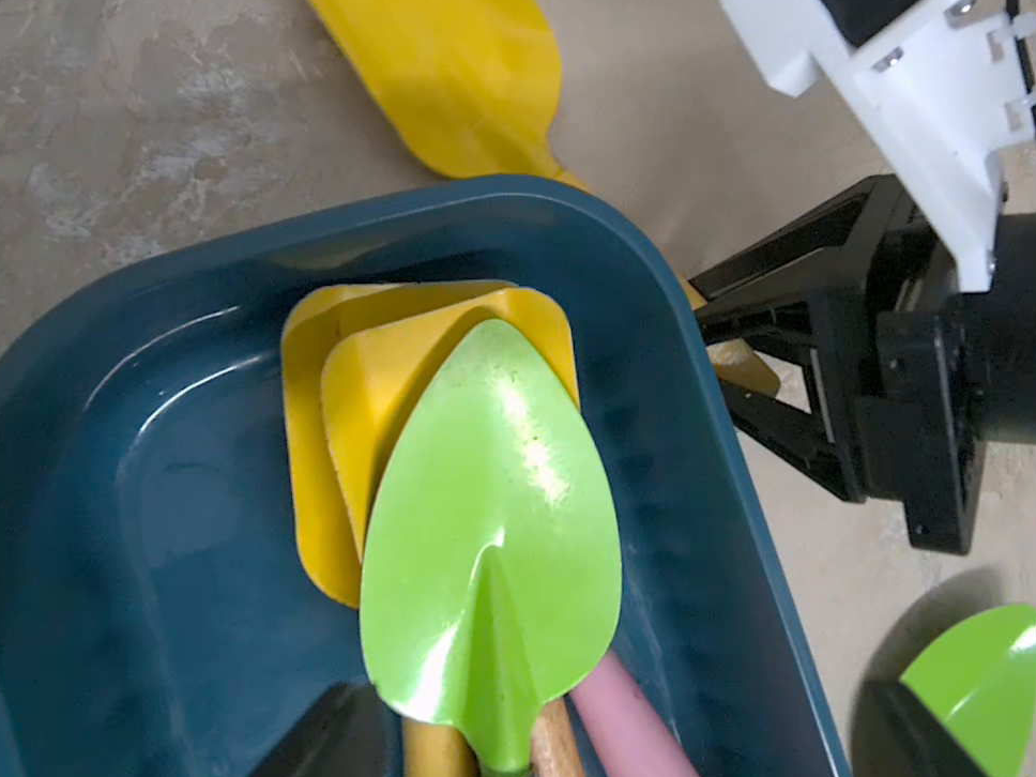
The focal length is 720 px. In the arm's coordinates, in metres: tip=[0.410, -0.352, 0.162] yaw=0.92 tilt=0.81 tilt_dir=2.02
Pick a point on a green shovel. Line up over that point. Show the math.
Green shovel: pixel (496, 531)
Where the gripper would land: (456, 610)
Offset right in the picture ~ 0.009 m
Offset up in the picture ~ 0.018 m
Picture right, in the arm's axes = (cos(yaw), sin(yaw)) = (cos(0.92), sin(0.92)) = (0.606, 0.796)
Picture up, in the arm's axes = (-sin(yaw), cos(yaw)) = (-0.796, 0.606)
Move = offset right * picture right + offset up * picture up = 0.009 * (0.606, 0.796) + 0.018 * (-0.796, 0.606) = (-0.009, 0.018) m
Goal = tip + move = (0.410, -0.352) + (-0.009, 0.018) = (0.401, -0.334) m
Length of the move = sqrt((-0.009)**2 + 0.018**2) = 0.02012 m
Lined up already (within 0.02 m)? 0.02012 >= 0.02, so no
